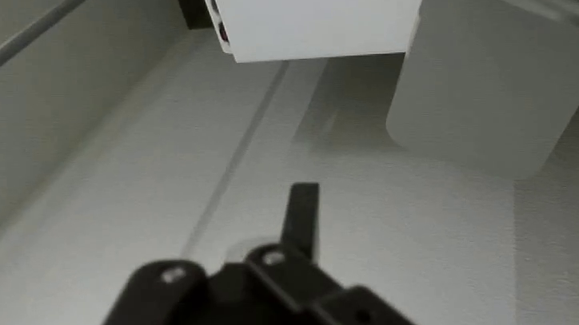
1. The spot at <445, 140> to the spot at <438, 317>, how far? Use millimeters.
330 mm
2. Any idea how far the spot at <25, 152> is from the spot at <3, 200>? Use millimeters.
86 mm
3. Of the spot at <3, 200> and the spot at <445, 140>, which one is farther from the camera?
the spot at <3, 200>
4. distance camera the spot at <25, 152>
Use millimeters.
1029 mm
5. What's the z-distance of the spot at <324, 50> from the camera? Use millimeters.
739 mm
